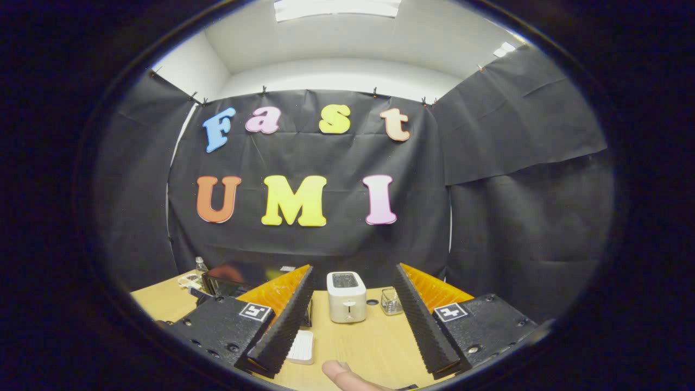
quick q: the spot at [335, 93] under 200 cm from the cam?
Yes.
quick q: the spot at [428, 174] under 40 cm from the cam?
No.
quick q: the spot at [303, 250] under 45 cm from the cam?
No.
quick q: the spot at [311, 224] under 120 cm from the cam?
Yes.
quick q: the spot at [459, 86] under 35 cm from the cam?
No.
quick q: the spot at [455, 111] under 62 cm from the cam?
No.
